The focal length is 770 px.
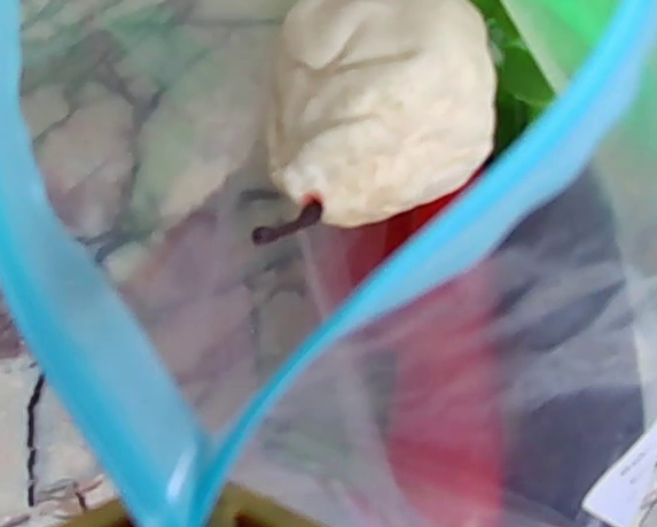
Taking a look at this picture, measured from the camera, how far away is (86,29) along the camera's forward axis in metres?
0.328

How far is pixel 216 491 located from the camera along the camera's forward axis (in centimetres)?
7.8

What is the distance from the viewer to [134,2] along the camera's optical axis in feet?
1.086

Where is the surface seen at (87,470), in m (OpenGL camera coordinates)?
(-0.103, -0.095, -0.324)

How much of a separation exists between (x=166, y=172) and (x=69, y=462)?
5.44 inches

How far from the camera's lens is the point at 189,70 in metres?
0.333

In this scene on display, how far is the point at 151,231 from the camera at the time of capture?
327 millimetres

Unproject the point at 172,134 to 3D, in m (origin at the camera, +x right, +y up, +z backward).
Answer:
(-0.069, 0.057, -0.332)

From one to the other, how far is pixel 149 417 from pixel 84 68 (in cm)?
28.6

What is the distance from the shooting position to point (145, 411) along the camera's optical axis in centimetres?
7.9

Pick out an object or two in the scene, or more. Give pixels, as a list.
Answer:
- cauliflower (380,110)
- blue zipper (7,123)

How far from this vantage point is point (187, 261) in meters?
0.325

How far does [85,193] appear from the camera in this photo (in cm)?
32.6
